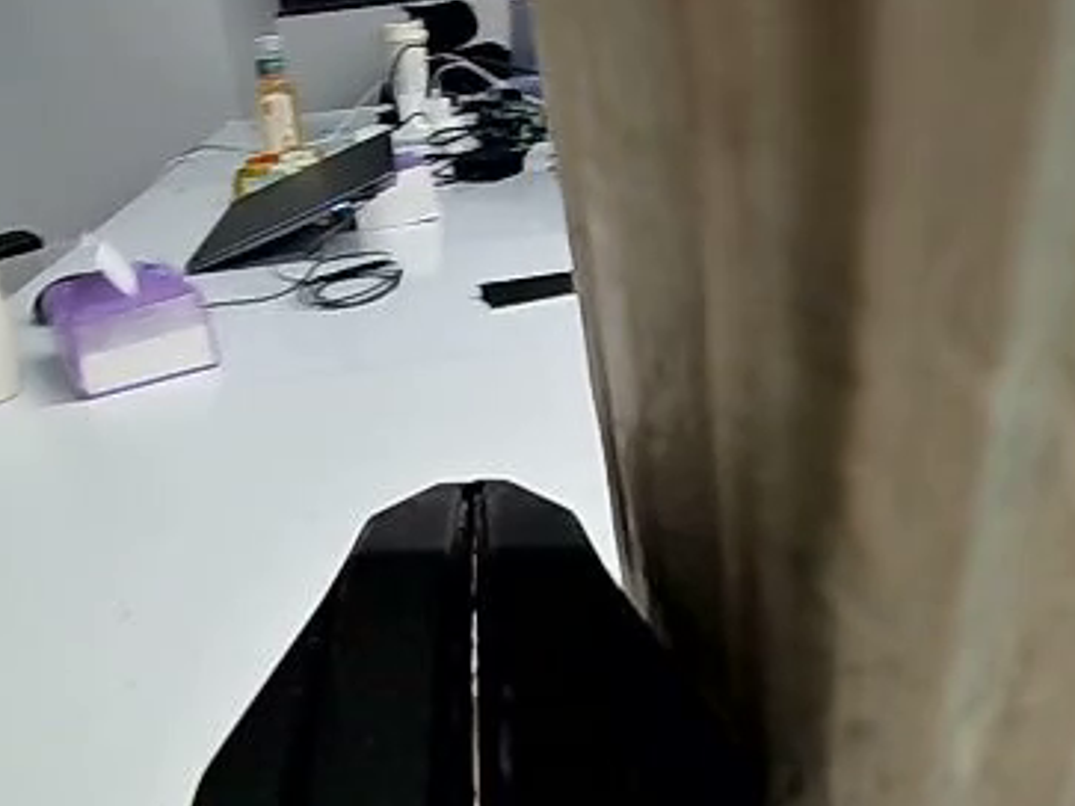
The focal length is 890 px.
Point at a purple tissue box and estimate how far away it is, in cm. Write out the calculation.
Location: (119, 342)
Endpoints: (56, 345), (203, 307)
Apparent span = √((203 − 56)² + (345 − 307)²) = 152 px
Actual span ≈ 10.2 cm
Distance = focal length × actual span / apparent span = 890 × 10.2 / 152 = 59.7 cm
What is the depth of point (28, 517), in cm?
49.0
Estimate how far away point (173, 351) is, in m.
0.649
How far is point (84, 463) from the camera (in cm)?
54.0
